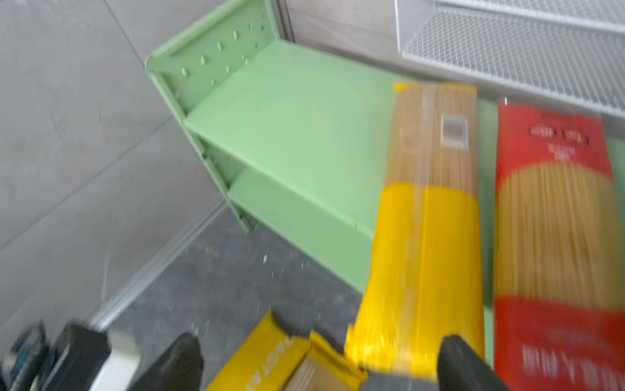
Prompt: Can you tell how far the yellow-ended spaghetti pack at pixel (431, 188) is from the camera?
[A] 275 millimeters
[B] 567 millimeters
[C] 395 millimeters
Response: A

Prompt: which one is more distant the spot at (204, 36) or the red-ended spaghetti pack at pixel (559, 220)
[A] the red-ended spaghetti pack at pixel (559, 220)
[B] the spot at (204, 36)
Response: B

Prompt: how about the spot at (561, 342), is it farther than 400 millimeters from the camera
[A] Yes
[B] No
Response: B

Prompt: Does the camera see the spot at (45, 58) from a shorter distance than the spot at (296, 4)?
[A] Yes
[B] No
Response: A

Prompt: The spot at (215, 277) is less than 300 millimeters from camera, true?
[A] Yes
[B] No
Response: B

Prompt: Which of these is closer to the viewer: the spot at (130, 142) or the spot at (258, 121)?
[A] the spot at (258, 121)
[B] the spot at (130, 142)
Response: A

